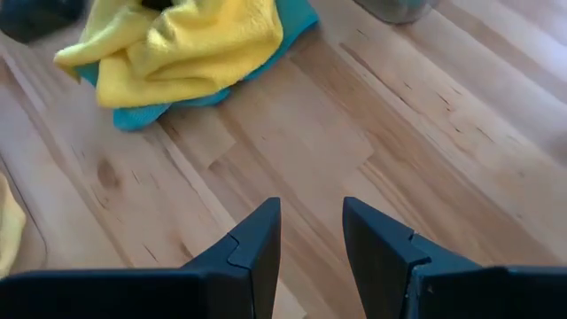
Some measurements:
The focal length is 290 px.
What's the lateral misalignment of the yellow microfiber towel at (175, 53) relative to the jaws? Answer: Left 8.9 centimetres.
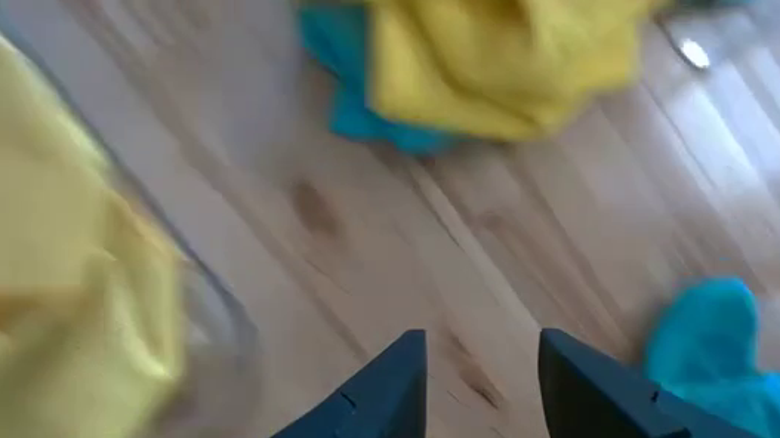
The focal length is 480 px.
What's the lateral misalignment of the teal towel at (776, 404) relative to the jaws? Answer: Right 19.5 centimetres.
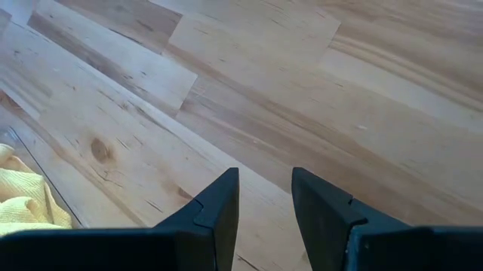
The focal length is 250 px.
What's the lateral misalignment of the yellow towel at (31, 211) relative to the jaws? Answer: Left 19.4 centimetres.
